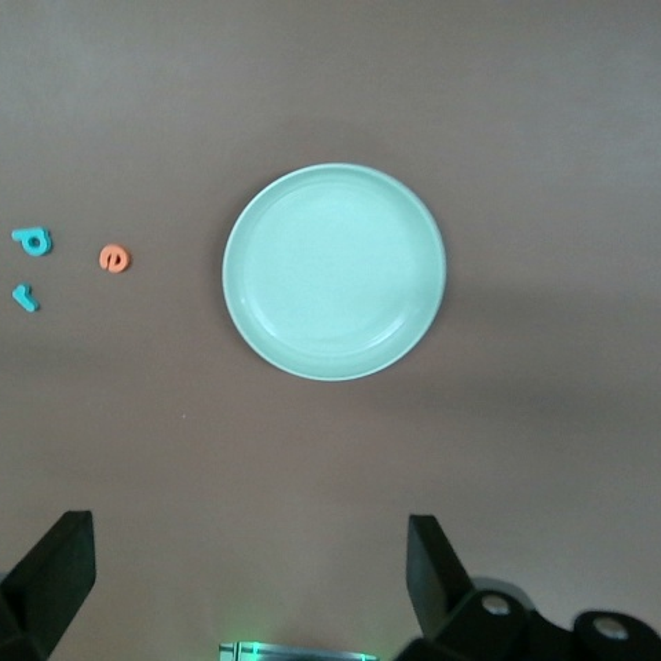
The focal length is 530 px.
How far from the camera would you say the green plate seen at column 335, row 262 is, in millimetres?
The range from the camera to the green plate seen at column 335, row 262 is 495 mm.
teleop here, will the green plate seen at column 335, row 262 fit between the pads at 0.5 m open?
yes
